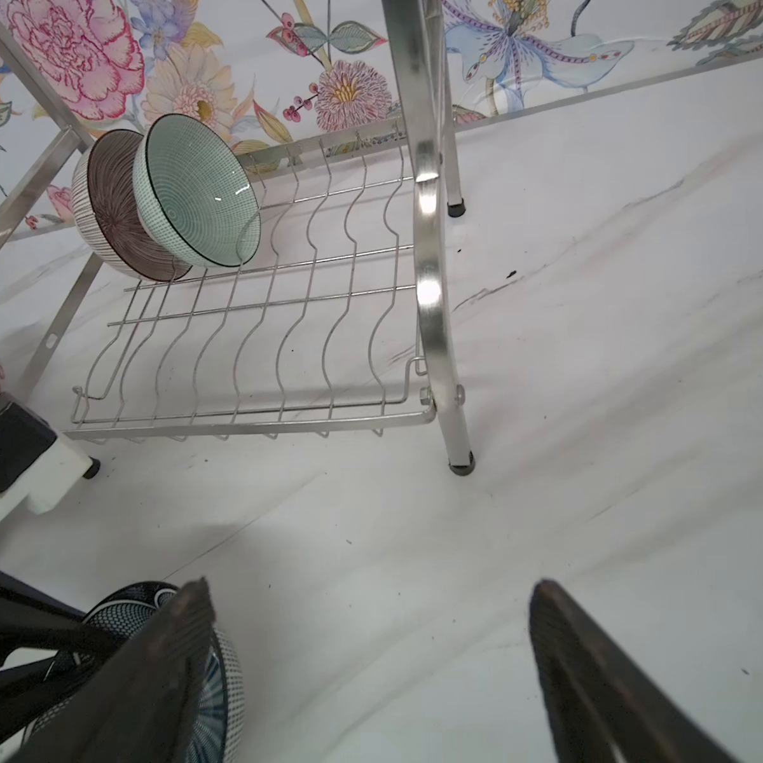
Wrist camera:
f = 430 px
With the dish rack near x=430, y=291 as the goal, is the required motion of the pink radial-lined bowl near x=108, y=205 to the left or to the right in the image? right
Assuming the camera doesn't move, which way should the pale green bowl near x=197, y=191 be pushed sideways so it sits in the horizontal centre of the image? right
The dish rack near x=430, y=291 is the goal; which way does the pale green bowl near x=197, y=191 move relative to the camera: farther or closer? closer
